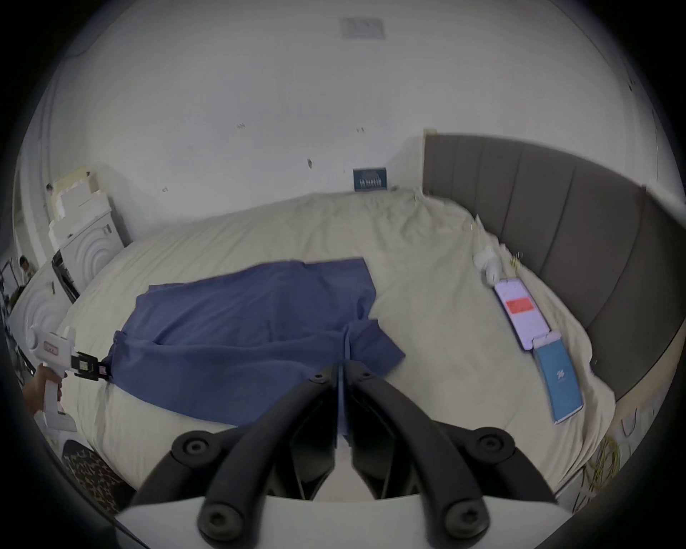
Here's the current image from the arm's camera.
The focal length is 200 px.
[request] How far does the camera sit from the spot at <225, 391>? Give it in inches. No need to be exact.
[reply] Looks like 9 in.
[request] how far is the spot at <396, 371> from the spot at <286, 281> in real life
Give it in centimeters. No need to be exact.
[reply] The distance is about 26 cm.
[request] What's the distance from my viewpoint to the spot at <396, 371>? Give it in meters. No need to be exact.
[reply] Looks like 0.25 m.
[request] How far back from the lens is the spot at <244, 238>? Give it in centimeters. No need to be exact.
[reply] It's roughly 62 cm from the lens.
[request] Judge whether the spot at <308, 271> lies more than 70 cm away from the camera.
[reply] No.
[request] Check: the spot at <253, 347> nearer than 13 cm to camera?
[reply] No.
